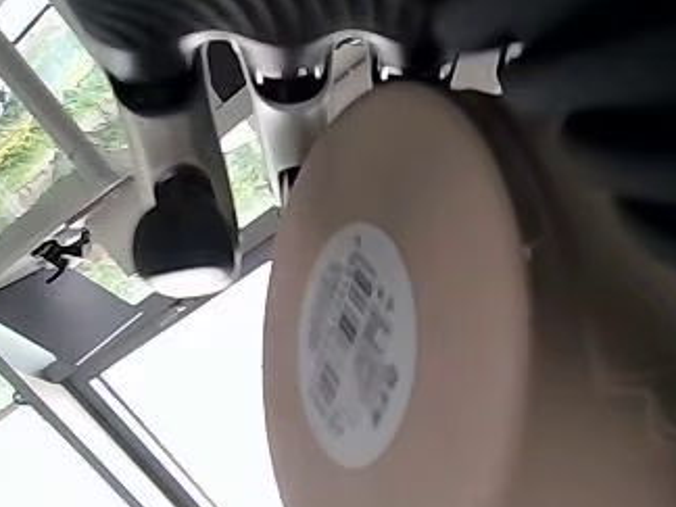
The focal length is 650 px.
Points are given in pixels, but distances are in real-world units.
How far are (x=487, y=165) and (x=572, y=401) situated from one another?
0.097ft

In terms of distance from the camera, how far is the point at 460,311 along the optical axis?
3.16 inches

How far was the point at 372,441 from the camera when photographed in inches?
3.61

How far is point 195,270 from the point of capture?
13.2 cm

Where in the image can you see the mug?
[441,372]

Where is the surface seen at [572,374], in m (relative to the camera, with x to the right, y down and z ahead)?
(0.028, 0.014, 0.074)

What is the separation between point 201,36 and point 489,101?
0.050 metres

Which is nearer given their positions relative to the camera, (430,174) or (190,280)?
(430,174)

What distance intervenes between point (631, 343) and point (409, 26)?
5.4 cm

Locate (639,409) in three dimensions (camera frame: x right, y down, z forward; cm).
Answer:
(3.7, 1.9, 7.6)

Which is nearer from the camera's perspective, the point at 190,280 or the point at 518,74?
the point at 518,74

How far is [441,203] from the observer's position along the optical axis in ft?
0.279

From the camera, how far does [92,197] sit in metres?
1.268

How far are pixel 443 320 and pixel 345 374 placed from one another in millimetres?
23

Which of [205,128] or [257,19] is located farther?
[205,128]

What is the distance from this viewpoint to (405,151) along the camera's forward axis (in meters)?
0.093

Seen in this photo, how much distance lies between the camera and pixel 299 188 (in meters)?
0.115

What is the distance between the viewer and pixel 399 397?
88 mm
